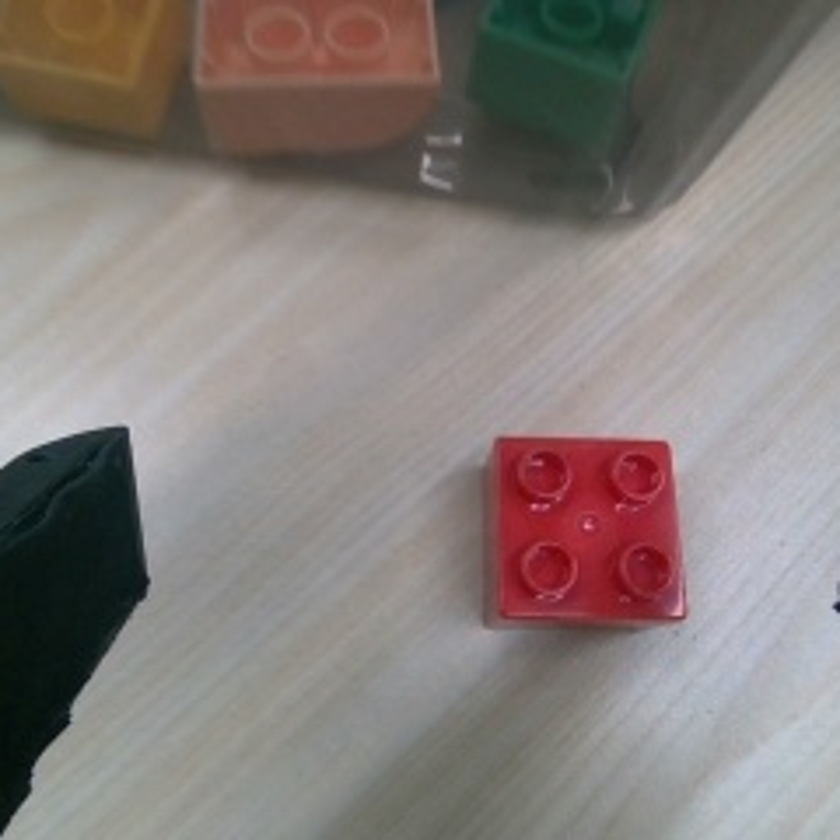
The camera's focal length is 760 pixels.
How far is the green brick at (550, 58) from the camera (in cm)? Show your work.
True span ≈ 2.7 cm
Endpoints: (476, 41), (633, 79)
Span in pixels = √((633 - 476)² + (79 - 41)²) = 162 px
Depth = focal length · true span / span in pixels = 760 · 2.7 / 162 = 12.7 cm
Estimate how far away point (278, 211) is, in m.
0.172
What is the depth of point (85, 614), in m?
0.079
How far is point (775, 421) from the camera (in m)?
0.160
